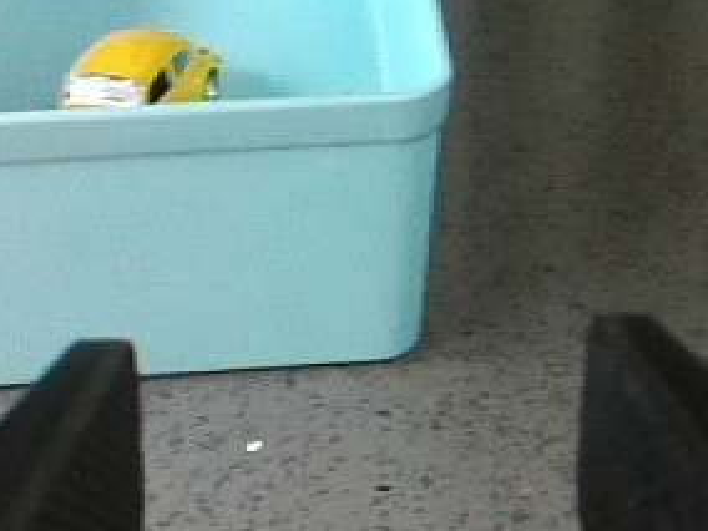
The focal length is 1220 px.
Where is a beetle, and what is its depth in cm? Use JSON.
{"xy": [140, 68], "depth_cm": 46.1}
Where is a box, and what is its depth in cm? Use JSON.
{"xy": [90, 253], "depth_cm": 34.0}
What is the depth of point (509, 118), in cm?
49.9
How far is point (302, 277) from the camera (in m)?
0.350
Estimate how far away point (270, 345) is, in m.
0.364
